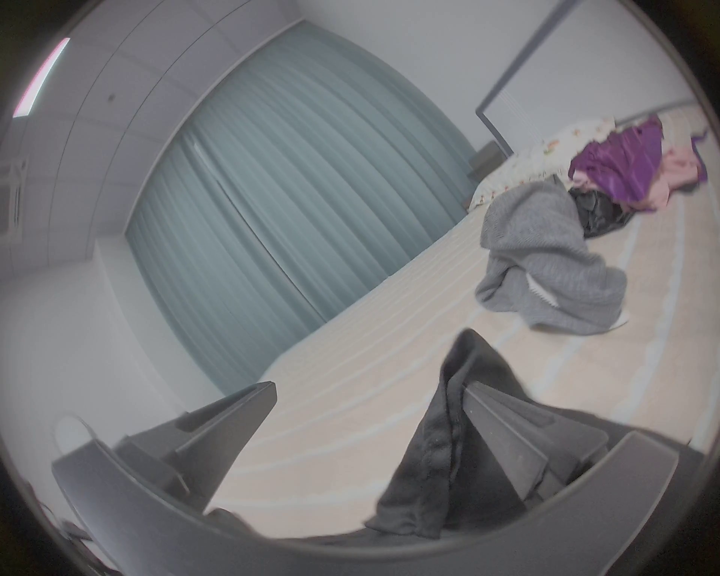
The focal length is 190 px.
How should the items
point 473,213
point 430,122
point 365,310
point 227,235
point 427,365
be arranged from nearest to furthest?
1. point 427,365
2. point 365,310
3. point 473,213
4. point 430,122
5. point 227,235

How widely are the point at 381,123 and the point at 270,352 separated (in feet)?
6.69

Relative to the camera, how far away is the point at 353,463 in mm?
173

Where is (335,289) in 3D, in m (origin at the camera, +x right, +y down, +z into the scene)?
(-0.174, 0.007, 1.410)

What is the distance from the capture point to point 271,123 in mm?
1165

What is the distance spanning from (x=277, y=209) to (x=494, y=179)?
136.5 centimetres

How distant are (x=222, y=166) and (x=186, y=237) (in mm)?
737

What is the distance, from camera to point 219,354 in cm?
166.0

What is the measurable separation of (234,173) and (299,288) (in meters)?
1.10

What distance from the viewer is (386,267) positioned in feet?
4.43

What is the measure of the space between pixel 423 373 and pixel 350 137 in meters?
1.51

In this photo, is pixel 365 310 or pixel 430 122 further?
pixel 430 122

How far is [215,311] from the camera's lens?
1.54 meters

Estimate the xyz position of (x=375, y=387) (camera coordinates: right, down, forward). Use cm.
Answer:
(2.5, 15.5, 28.3)

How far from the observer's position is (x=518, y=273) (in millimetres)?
201

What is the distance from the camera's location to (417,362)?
26.9 centimetres

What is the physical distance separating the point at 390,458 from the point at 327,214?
1.36 metres

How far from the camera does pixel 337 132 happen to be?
1.16m

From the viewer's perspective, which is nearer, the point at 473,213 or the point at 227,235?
the point at 473,213

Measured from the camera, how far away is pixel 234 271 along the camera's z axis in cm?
144.1

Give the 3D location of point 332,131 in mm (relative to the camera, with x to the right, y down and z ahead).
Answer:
(-191, -1132, 1162)

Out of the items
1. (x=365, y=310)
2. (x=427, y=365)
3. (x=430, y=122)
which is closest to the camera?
(x=427, y=365)

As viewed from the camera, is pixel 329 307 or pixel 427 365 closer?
pixel 427 365
